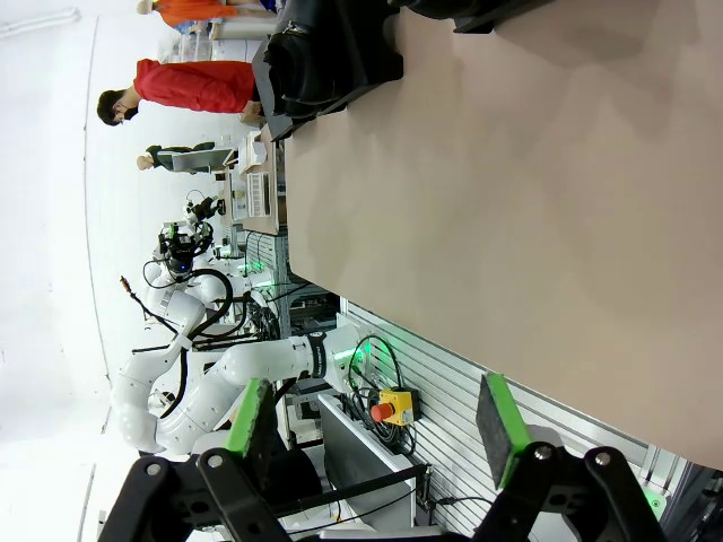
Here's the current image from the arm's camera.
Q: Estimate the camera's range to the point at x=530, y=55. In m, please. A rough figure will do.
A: roughly 0.35 m
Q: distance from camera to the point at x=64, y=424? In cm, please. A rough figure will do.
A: roughly 419 cm
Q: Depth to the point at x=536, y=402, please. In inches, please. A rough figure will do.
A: roughly 23 in
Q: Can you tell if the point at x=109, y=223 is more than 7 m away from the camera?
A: no
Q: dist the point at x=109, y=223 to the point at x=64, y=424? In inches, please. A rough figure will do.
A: roughly 109 in
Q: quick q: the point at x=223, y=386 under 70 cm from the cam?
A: no
